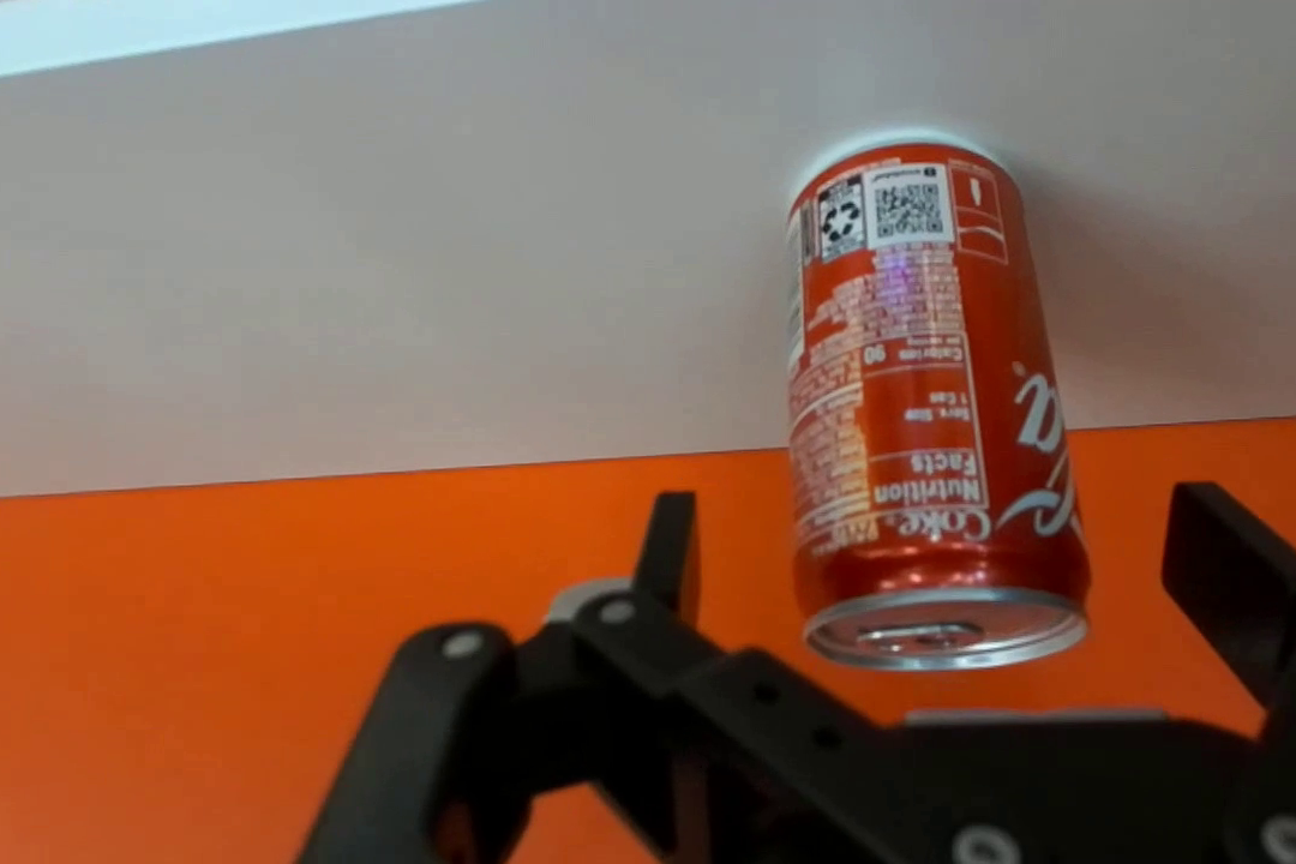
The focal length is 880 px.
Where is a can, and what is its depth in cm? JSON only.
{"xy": [915, 360], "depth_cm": 17.4}
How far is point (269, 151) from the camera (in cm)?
20.9
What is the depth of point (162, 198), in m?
0.22
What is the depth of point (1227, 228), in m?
0.23
